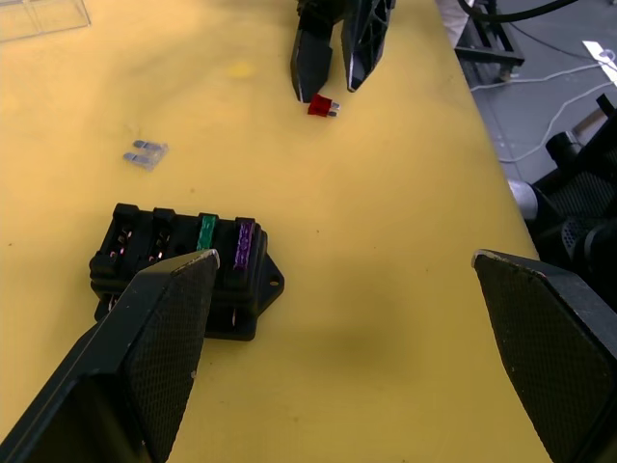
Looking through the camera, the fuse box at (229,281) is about 14 centimetres away.
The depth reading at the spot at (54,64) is 24 centimetres.
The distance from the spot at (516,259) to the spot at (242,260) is 9 centimetres.
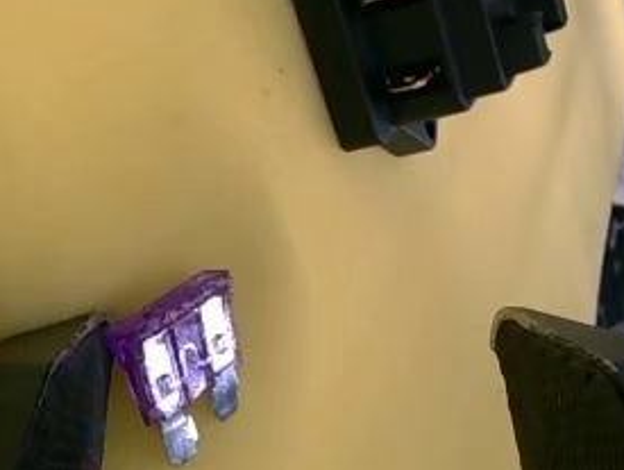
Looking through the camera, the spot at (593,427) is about 8 centimetres away.
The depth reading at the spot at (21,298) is 9 centimetres.
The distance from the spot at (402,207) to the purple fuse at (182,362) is 9 centimetres.
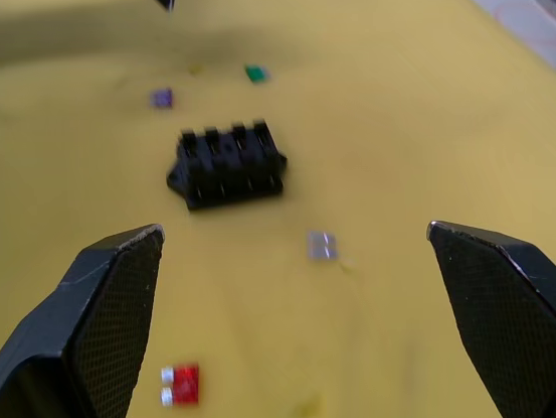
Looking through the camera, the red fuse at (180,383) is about 19 centimetres away.
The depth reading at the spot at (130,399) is 7 centimetres.
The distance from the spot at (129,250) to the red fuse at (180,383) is 14 centimetres.
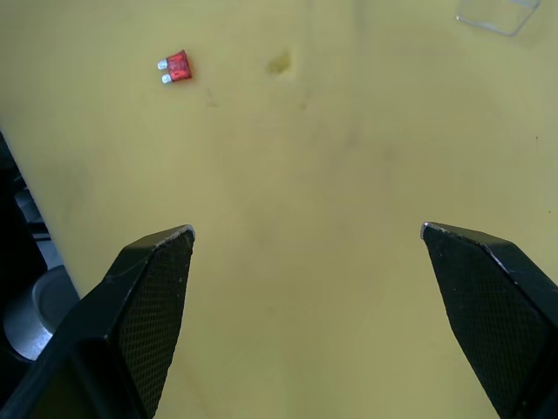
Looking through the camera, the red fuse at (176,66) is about 20 centimetres away.
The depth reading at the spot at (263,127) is 20 centimetres.
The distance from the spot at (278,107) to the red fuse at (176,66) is 7 centimetres.
